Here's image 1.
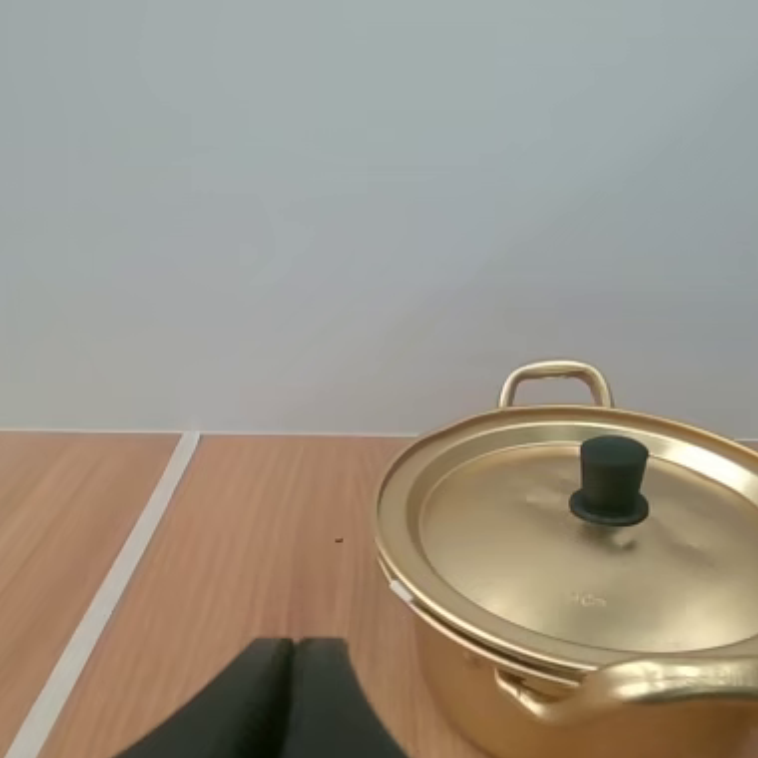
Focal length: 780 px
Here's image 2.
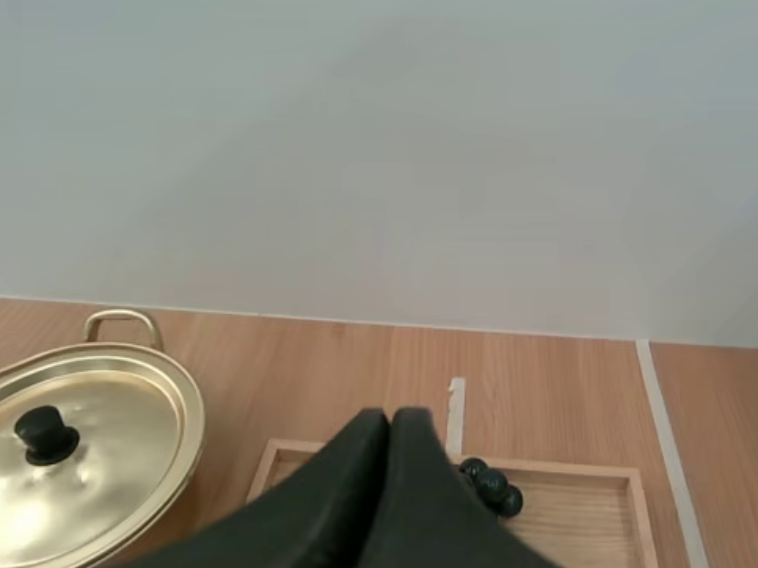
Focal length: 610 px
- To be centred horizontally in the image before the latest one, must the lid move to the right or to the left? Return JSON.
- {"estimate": "left"}
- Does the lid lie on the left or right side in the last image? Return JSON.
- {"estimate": "left"}
